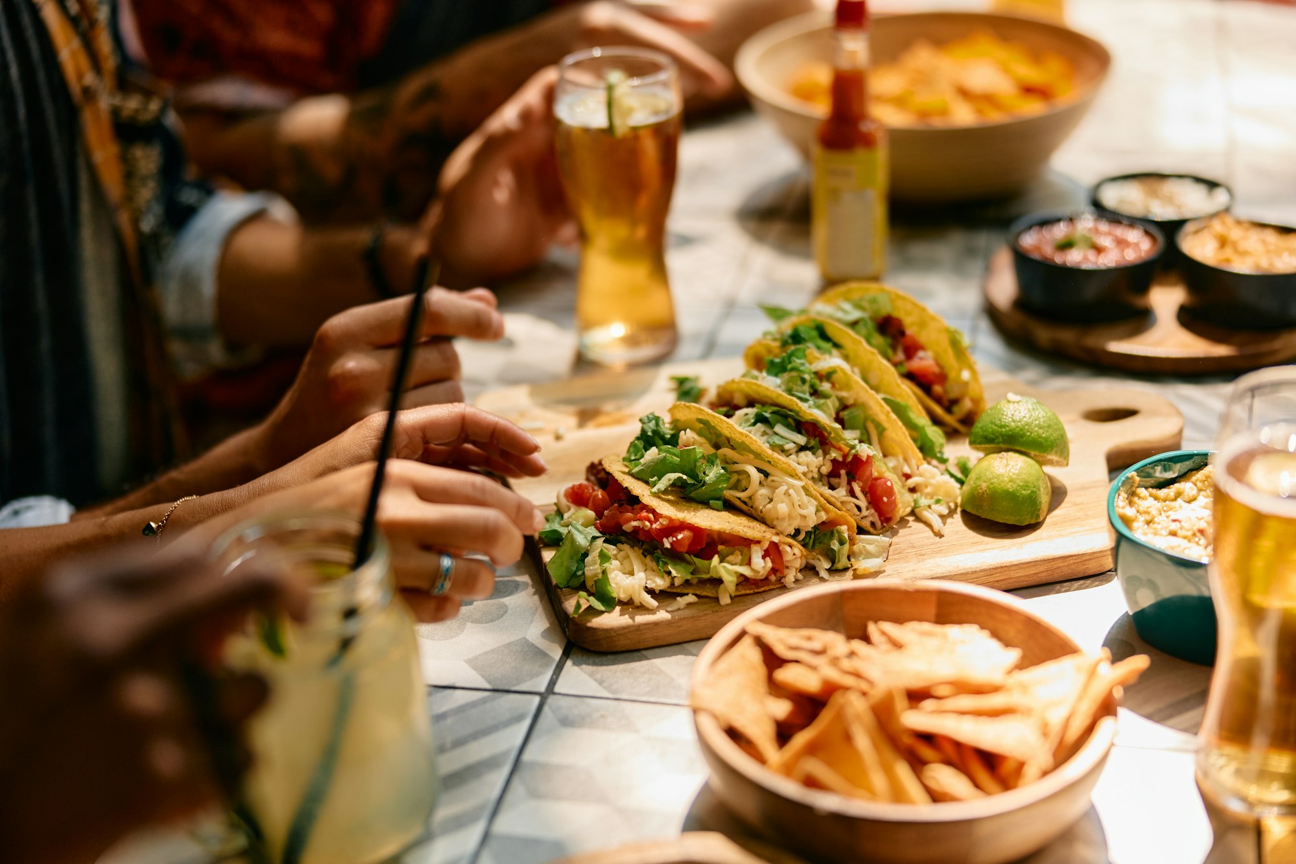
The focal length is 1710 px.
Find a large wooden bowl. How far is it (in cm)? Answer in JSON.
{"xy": [919, 144], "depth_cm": 115.8}
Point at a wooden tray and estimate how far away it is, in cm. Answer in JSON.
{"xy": [914, 545], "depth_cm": 84.3}
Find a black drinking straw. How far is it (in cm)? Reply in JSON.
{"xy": [393, 406], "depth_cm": 64.5}
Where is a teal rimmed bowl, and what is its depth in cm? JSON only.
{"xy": [1164, 572], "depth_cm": 74.5}
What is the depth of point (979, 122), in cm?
115.8
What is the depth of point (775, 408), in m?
0.87
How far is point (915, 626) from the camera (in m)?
0.72
